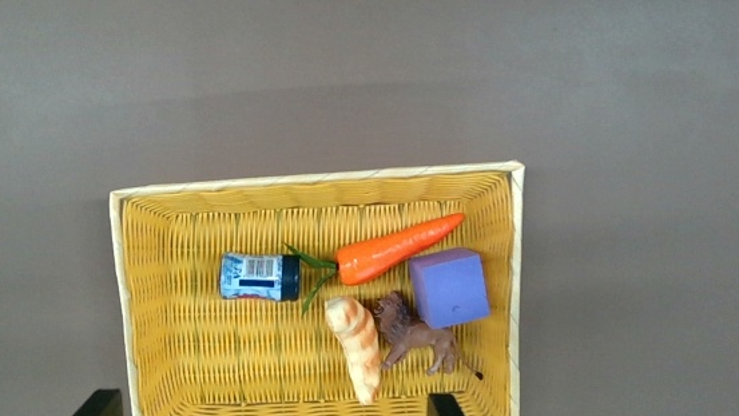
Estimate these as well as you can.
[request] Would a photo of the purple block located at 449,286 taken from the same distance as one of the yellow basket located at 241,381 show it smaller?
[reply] Yes.
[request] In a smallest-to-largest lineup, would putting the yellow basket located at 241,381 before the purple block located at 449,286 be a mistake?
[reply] Yes.
